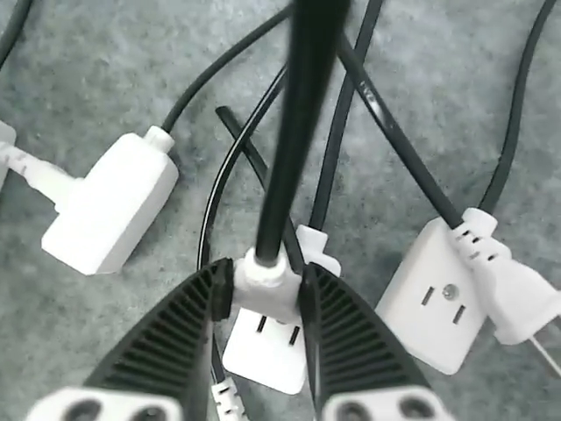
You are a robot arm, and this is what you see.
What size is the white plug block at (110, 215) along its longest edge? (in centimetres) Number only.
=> 5.8
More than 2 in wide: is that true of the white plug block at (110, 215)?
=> no
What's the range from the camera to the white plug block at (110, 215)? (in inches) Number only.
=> 5.2
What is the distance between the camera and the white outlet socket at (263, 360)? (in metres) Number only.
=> 0.139
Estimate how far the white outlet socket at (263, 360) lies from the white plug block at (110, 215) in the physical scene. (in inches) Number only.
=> 2.8
